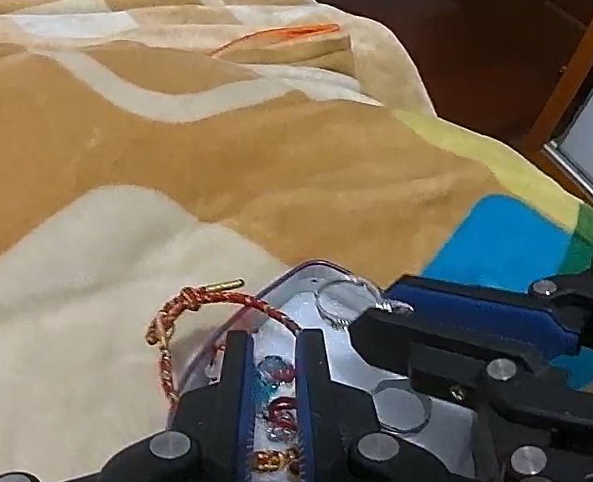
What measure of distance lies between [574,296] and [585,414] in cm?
4.8

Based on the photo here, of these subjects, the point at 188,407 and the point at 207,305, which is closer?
the point at 188,407

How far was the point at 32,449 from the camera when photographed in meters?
0.147

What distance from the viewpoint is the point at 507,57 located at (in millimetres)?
1663

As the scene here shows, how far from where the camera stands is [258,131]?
10.19 inches

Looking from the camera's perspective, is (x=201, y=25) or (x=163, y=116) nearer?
(x=163, y=116)

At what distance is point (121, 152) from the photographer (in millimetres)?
219

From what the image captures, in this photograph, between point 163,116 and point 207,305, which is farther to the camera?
point 163,116

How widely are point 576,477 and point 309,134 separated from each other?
0.725ft

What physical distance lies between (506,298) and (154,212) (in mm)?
146

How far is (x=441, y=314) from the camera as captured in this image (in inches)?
5.59

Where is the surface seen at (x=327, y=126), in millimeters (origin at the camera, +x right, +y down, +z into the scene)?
(17, -62, 275)

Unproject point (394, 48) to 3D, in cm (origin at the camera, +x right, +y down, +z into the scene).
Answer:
(9.6, -18.6, 47.0)

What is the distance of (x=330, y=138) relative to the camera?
26.9 centimetres

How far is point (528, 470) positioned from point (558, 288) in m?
0.068

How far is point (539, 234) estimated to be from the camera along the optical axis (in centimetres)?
25.2

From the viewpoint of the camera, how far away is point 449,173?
261 mm

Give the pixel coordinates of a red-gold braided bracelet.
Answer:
[187,314]
